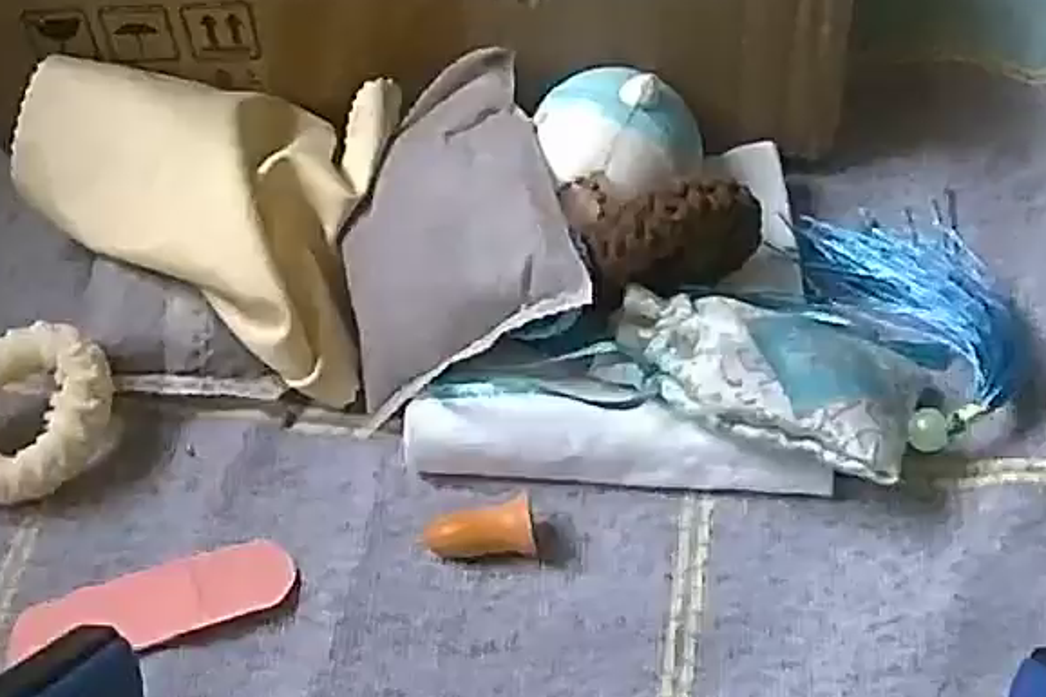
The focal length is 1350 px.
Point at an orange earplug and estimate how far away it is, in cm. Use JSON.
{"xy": [487, 531], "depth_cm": 29.3}
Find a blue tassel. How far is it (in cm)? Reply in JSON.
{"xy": [900, 292], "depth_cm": 33.4}
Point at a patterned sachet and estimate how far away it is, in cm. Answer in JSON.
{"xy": [773, 382], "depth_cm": 28.9}
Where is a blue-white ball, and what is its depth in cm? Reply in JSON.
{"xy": [619, 129], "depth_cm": 32.2}
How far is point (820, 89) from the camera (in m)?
0.348
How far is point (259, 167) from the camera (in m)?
0.326
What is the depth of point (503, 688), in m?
0.277
